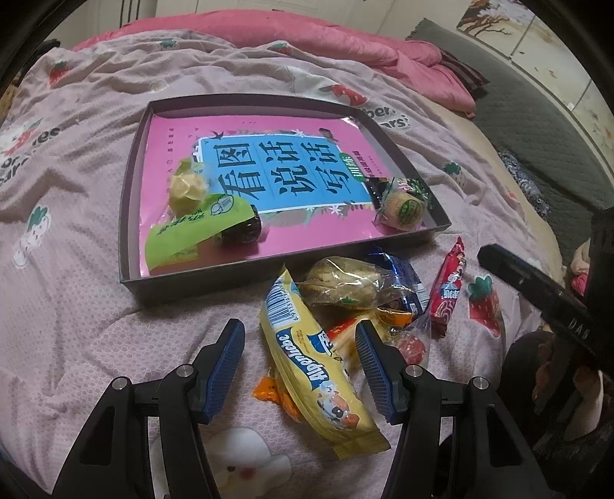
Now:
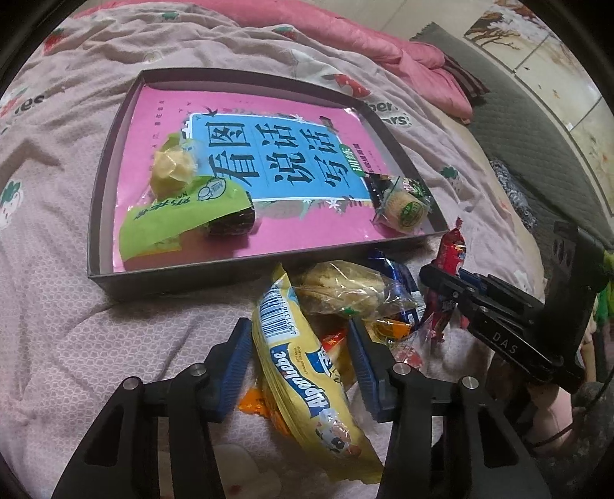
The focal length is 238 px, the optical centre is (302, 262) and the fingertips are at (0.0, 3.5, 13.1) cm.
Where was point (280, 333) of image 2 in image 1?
[284, 320]
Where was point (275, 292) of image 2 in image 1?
[278, 286]
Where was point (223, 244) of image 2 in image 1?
[235, 251]
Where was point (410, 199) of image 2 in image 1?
[406, 197]
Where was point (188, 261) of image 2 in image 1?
[204, 265]
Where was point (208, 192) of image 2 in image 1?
[219, 207]
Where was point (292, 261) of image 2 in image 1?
[298, 261]
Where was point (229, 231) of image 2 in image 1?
[240, 239]
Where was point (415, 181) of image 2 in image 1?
[414, 180]
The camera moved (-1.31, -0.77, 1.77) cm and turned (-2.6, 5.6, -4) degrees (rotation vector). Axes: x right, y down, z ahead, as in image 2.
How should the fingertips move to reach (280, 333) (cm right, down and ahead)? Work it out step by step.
Match in image 1: (284, 320)
Lens distortion: small
Corrected for the turn = (284, 320) rotated by (2.6, -5.6, 4) degrees = (257, 307)
Shift in y = 307 - 333 = -26 px
Pixels from centre = 307 - 262 = 45 px
Depth = (focal length · move down - pixels from centre · move ahead) / shift = (238 · (-0.77) - 45 · 1.77) / (-26) = (-183.26 - 79.65) / (-26) = -262.91 / (-26) = 10.1 cm
Right of the camera = (x - centre x) · depth / focal length = (280 - 302) · 10.1 / 238 = -0.9 cm
Down from the camera = (y - centre y) · depth / focal length = (333 - 262) · 10.1 / 238 = 3.0 cm
Offset = (right, down, depth) - fingertips = (-0.9, 3.0, 10.1) - (0.0, 3.5, 13.1) = (-0.9, -0.5, -3.0) cm
Would the fingertips close on that exact spot? maybe
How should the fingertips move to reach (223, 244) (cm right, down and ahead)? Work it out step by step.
Match in image 1: (235, 251)
Lens distortion: too large to triangulate
Depth ≈ 14.1 cm
Right of the camera ≈ -4.9 cm
Down from the camera ≈ -1.1 cm
Offset = (right, down, depth) - fingertips = (-4.9, -1.1, 14.1) - (0.0, 3.5, 13.1) = (-4.9, -4.6, 1.0) cm
Would the fingertips close on that exact spot? no
